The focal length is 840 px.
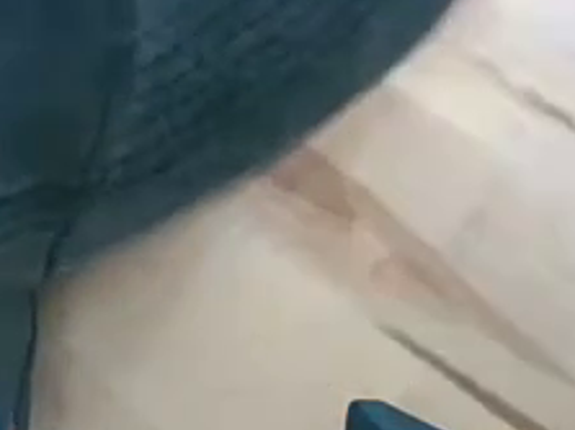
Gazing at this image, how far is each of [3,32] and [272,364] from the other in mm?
95

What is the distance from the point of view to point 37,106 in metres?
0.185

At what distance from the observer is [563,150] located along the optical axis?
0.186 metres

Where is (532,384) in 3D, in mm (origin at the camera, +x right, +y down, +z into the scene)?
(48, 35, 178)

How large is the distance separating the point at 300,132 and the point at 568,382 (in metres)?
0.078

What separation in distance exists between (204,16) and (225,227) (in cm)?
4.8

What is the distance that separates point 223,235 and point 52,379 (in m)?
0.057

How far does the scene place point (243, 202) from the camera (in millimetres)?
200

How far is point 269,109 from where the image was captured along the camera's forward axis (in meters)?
0.198

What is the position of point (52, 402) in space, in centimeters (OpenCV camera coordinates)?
(-6.0, 4.8, 20.3)

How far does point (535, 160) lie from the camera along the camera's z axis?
0.187m

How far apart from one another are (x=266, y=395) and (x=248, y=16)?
85 millimetres

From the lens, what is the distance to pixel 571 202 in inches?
7.23

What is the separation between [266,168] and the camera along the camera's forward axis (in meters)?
0.200

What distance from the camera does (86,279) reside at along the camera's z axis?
20.7cm

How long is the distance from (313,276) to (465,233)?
1.30 inches

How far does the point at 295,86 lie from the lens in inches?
7.78

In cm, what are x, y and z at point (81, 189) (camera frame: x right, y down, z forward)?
(-4.9, -0.6, 19.6)
